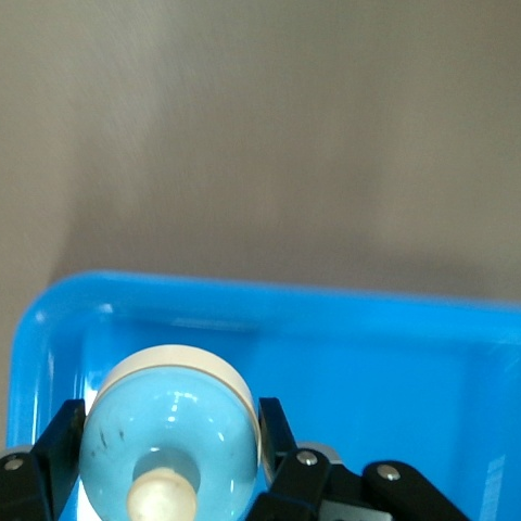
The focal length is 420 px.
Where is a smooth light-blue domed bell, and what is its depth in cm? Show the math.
Location: (170, 434)
Endpoints: (84, 433), (259, 433)
Span in pixels = 259 - 84 = 175 px
Real span: about 5.6 cm
Depth = focal length * real span / span in pixels = 420 * 5.6 / 175 = 13.4 cm
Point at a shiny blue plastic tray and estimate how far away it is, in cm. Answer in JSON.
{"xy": [370, 326], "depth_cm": 18.1}
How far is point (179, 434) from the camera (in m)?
0.123
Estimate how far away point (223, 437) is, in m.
0.125
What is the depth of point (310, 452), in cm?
11.3
